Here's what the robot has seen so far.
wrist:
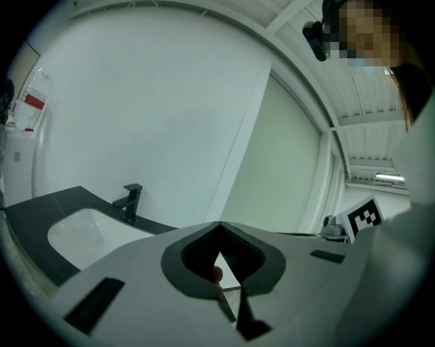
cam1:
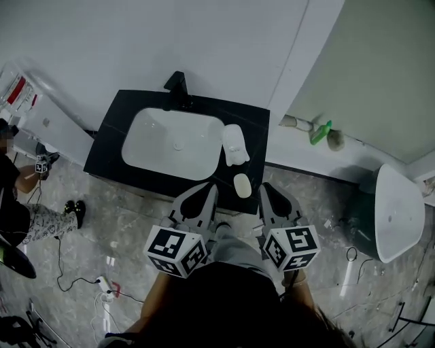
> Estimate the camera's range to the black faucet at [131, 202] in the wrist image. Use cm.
34.8 centimetres.
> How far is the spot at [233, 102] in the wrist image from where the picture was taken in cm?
57.3 centimetres.
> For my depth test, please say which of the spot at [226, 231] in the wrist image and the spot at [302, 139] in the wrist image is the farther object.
The spot at [302, 139] in the wrist image.
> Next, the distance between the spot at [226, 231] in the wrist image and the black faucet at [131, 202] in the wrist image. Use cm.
45.8 centimetres.
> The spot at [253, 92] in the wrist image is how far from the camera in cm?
62.0 centimetres.
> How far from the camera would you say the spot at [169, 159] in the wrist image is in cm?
47.8 centimetres.
